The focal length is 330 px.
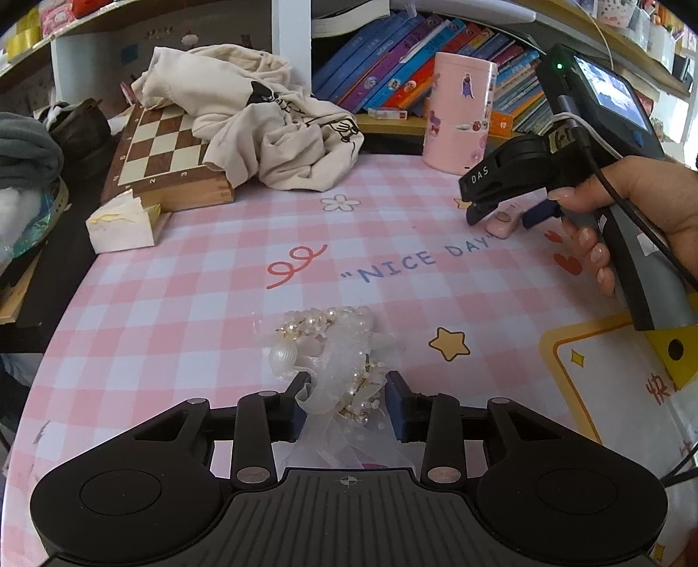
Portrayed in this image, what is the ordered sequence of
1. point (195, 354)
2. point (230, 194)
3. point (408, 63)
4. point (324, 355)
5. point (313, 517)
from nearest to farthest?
point (313, 517) < point (324, 355) < point (195, 354) < point (230, 194) < point (408, 63)

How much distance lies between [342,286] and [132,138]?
0.317 meters

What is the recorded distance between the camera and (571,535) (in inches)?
1.41

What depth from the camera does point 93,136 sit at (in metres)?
0.258

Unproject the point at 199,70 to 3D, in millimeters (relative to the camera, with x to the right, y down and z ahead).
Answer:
(-153, -233, 241)

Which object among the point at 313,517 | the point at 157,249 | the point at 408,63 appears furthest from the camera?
the point at 408,63

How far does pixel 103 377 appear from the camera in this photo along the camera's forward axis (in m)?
0.163

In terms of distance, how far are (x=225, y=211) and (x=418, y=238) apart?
193 millimetres

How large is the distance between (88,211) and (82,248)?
0.172 ft

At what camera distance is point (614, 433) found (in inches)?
5.71

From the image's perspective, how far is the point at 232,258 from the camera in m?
0.252

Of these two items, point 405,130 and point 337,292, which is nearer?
point 337,292

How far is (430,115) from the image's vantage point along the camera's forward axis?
37.8 centimetres

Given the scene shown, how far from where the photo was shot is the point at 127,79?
43.2 centimetres

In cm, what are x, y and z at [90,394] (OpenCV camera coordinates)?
(-16.8, 5.9, 15.3)

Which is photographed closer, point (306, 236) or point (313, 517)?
point (313, 517)

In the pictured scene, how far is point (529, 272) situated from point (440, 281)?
0.298 ft

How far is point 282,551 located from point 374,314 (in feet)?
0.581

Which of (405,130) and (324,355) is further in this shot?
(405,130)

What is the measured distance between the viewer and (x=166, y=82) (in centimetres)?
22.9

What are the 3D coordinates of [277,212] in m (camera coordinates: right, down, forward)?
(-0.073, -0.088, 0.307)

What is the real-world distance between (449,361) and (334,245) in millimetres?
136

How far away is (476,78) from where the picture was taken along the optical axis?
308 millimetres
